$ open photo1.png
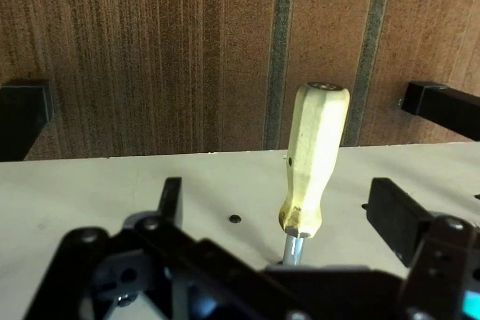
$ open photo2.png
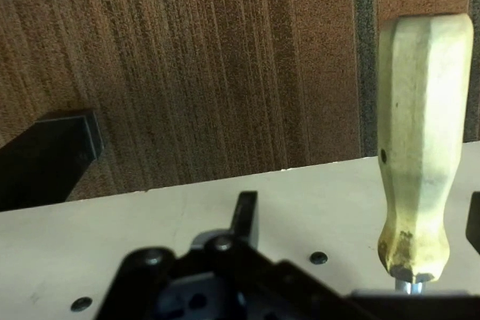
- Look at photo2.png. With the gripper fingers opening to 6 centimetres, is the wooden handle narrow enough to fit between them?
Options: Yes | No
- Yes
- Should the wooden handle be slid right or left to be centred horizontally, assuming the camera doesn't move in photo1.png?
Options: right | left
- left
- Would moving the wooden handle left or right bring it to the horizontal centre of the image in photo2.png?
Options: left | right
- left
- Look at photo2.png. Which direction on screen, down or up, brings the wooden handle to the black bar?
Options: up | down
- down
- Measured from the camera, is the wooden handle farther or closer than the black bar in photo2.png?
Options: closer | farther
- closer
